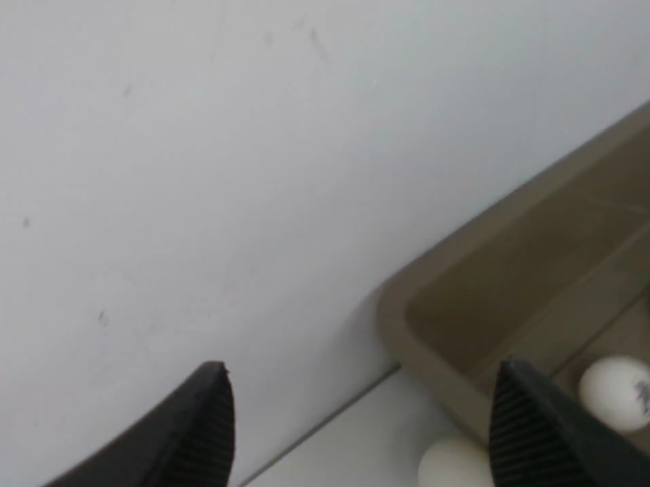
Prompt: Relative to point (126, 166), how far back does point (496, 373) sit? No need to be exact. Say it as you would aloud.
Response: nineteen centimetres

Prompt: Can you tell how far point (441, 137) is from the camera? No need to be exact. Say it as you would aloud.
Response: twenty-eight centimetres

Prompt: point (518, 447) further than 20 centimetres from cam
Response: no

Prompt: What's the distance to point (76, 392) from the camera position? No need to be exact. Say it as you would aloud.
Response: twenty-three centimetres

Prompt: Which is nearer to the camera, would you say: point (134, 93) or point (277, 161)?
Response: point (134, 93)

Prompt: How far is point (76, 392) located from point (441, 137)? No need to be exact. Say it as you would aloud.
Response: eighteen centimetres

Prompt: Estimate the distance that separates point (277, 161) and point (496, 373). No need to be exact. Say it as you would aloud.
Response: twenty-two centimetres

